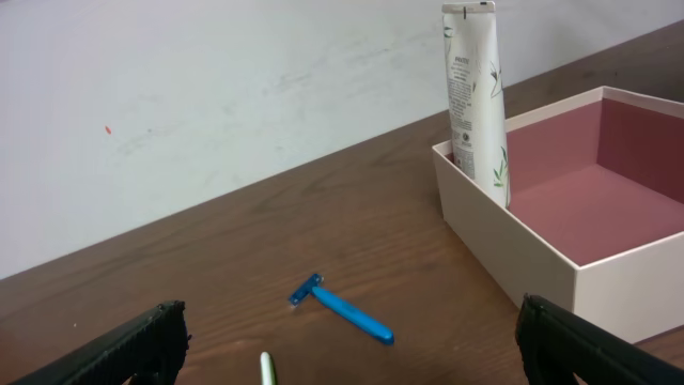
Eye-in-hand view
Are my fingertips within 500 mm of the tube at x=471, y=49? Yes.
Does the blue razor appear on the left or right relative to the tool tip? right
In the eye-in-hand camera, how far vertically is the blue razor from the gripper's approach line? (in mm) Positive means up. -151
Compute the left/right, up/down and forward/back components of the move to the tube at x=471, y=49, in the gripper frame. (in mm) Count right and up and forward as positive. 102, 54, 226
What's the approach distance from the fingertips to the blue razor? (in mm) 137
